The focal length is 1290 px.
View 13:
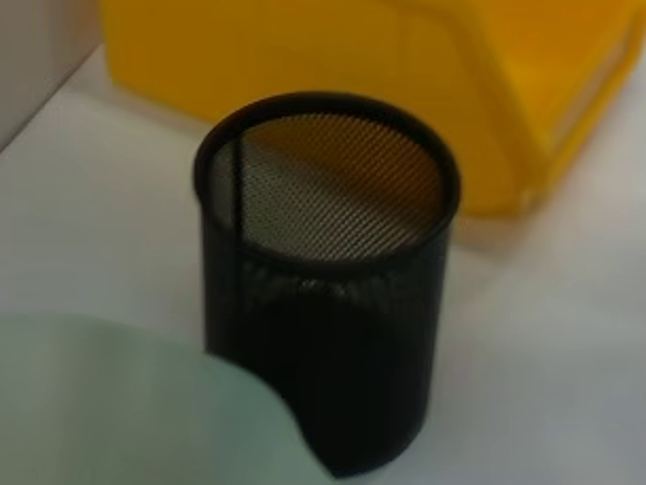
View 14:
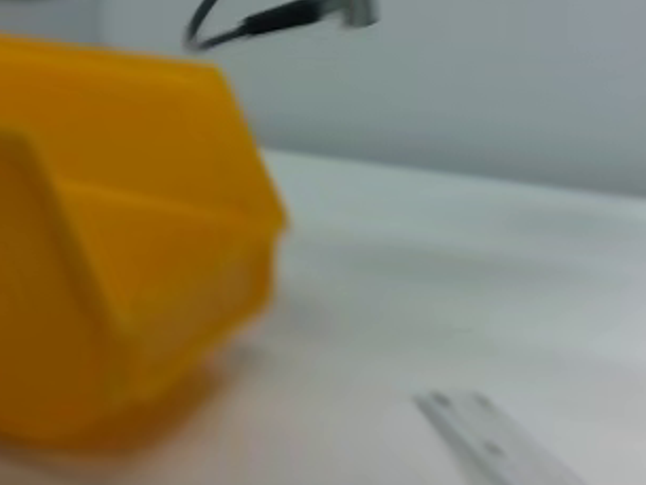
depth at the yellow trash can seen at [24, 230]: 42 cm
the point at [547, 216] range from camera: 78 cm
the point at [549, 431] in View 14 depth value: 51 cm
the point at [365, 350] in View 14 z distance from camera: 57 cm
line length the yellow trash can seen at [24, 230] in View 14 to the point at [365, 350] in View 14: 20 cm
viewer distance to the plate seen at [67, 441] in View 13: 41 cm
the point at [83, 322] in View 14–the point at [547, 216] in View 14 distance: 41 cm
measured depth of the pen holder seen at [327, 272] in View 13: 37 cm
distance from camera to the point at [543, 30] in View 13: 59 cm
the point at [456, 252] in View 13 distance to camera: 53 cm
